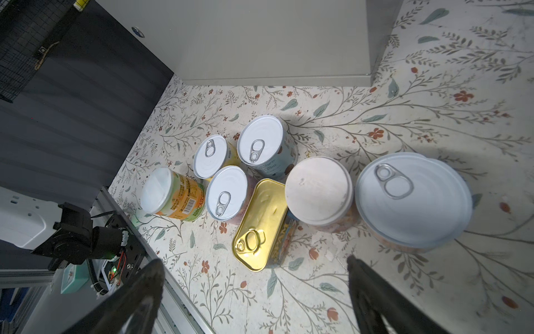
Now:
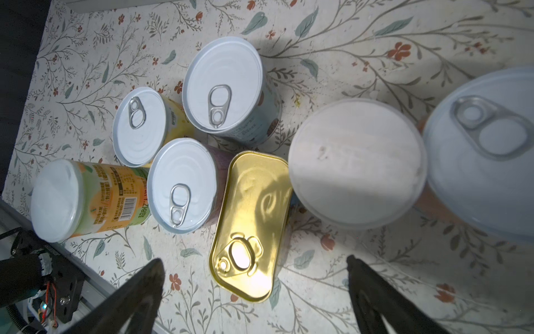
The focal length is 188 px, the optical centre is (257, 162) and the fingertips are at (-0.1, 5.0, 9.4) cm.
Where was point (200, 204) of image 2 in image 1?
[234, 205]
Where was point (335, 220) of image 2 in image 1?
[302, 218]
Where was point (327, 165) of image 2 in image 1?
[303, 188]
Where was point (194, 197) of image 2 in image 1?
[231, 200]
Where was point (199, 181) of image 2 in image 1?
[236, 191]
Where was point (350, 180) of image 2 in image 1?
[313, 197]
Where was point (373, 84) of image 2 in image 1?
[358, 151]
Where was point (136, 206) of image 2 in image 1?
[194, 206]
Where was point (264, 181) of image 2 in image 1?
[274, 197]
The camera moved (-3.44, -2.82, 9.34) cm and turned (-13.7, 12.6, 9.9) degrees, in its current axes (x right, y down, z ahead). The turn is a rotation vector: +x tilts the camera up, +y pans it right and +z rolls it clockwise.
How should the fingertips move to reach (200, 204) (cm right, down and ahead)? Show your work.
Match in image 1: (234, 205)
Lens distortion: small
Corrected for the turn = (234, 205) rotated by (13.7, -12.6, -9.9) degrees = (196, 167)
Parallax in y = 167 - 204 = -37 px
Pixels from centre = 167 - 162 = 5 px
Depth = (focal length * move down - pixels from centre * move ahead) / parallax = (188 * (-2.82) - 5 * 9.34) / (-37) = (-530.16 - 46.7) / (-37) = -576.86 / (-37) = 15.6 cm
Right of the camera ≈ -4.7 cm
Down from the camera ≈ 3.2 cm
From the fingertips = (right, down, depth) - fingertips = (-4.7, 3.2, 15.6) - (-0.1, 5.0, 9.4) = (-4.6, -1.8, 6.2) cm
Between the fingers? no
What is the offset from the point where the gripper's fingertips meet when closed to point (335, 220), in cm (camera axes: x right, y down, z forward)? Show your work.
Match in image 1: (302, 218)
Lens distortion: small
Corrected for the turn = (302, 218) rotated by (13.7, -12.6, -9.9) degrees = (264, 166)
Parallax in x = 264 - 335 = -71 px
Pixels from centre = 264 - 257 = 7 px
Depth = (focal length * move right - pixels from centre * move ahead) / parallax = (188 * (-3.44) - 7 * 9.34) / (-71) = (-646.72 - 65.38) / (-71) = -712.1 / (-71) = 10.0 cm
Right of the camera ≈ 4.2 cm
Down from the camera ≈ 2.9 cm
From the fingertips = (right, down, depth) - fingertips = (4.2, 2.9, 10.0) - (-0.1, 5.0, 9.4) = (4.3, -2.1, 0.6) cm
Between the fingers? maybe
